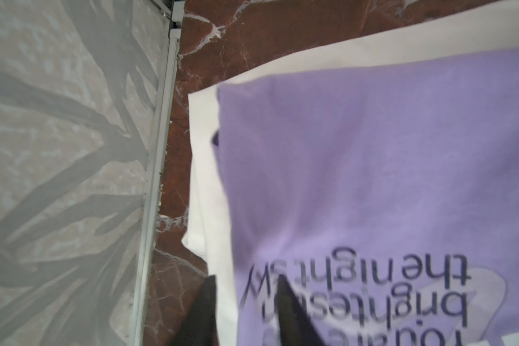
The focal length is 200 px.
How far the fingers are from the lavender t-shirt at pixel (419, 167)? 4.5 in
